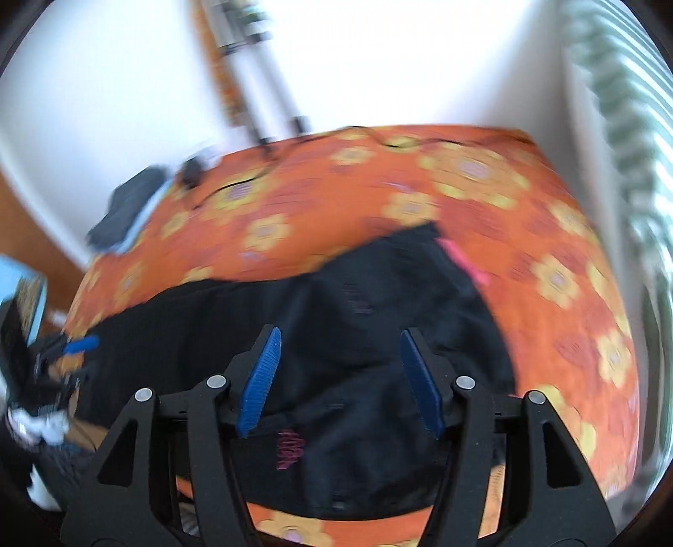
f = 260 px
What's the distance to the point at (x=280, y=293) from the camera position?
The depth is 0.244 metres.
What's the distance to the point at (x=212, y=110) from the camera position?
The depth is 0.444 metres.
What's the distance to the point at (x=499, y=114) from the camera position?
The depth is 0.377 metres.
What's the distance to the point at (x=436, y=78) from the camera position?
The depth is 0.355 metres.
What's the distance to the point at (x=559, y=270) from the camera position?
The depth is 0.213 metres.
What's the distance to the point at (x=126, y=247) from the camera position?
The depth is 0.429 metres.
